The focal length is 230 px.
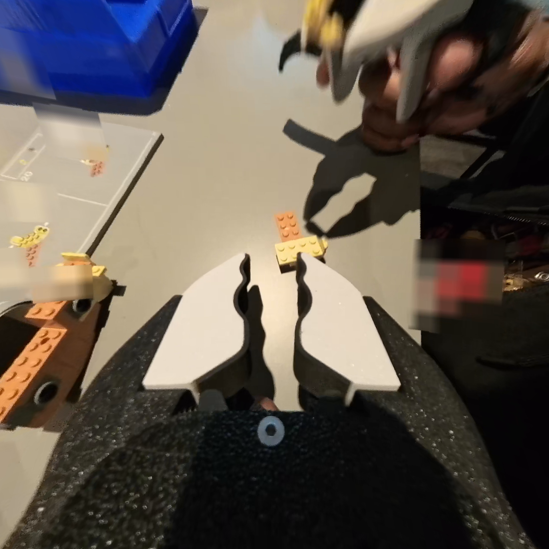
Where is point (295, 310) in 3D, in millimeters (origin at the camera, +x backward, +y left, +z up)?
(-165, -15, -26)

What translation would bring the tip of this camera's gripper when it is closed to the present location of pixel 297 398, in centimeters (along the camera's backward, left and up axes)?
(-0.2, -1.5, -8.9)

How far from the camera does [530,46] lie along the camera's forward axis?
132mm

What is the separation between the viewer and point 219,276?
4.13 inches

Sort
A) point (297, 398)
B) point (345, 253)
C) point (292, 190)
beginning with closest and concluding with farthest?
point (297, 398) → point (345, 253) → point (292, 190)

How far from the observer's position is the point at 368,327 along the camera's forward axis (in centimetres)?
7.9

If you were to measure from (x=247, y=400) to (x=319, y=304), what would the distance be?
0.094 m

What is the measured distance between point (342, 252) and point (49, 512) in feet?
0.587

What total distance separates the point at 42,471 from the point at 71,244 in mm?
149

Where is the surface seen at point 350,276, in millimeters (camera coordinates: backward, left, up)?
(-174, -57, -1)

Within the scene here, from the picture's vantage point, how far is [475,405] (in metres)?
0.179

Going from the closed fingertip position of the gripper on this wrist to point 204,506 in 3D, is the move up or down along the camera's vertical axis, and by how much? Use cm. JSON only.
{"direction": "down", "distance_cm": 5.0}

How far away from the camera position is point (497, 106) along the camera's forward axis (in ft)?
0.559

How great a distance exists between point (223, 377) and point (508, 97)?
0.832 ft

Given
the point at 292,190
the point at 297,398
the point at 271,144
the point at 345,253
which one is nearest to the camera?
the point at 297,398

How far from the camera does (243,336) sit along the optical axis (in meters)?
0.076

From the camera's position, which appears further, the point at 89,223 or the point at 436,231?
the point at 436,231

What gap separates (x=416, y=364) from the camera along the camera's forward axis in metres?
0.067

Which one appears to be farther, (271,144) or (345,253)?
(271,144)

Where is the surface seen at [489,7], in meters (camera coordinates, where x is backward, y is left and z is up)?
(-0.103, -0.097, 0.120)

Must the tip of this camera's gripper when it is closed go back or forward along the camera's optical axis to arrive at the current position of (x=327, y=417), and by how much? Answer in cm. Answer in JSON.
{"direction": "back", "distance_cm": 9.2}

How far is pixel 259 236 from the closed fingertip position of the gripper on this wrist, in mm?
51

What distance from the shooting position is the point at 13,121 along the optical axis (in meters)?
0.243

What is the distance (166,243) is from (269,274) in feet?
0.289

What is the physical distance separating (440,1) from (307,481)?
157 millimetres

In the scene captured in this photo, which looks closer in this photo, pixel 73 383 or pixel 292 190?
pixel 73 383

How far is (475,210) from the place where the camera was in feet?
0.773
